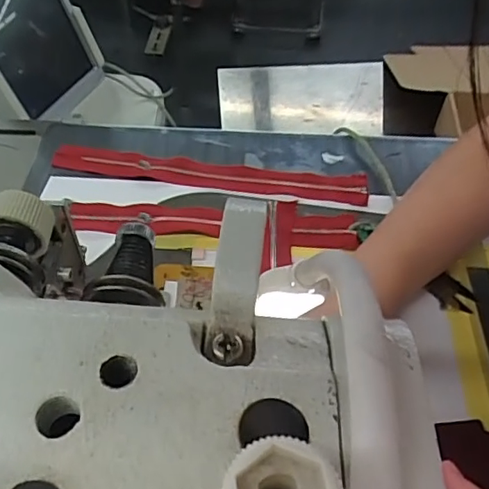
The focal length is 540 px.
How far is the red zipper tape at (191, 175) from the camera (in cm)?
50.8
